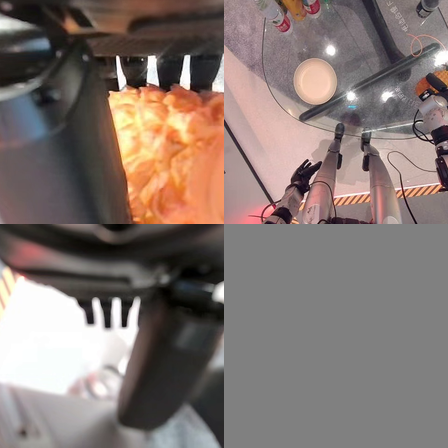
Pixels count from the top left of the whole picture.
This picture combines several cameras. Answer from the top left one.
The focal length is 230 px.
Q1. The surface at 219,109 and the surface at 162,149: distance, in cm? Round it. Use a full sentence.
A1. The segment joining the surface at 219,109 and the surface at 162,149 has a length of 3 centimetres.

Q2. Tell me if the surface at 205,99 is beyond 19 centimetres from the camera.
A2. Nope.

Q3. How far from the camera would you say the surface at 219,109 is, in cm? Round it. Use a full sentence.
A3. The surface at 219,109 sits 9 centimetres from the camera.

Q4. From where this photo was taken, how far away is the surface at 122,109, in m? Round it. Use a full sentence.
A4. The surface at 122,109 has a depth from the camera of 0.10 metres.

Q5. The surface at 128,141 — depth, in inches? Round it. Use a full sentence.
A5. In this image, the depth of the surface at 128,141 is roughly 4 inches.

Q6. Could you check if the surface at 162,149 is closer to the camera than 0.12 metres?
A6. Yep.

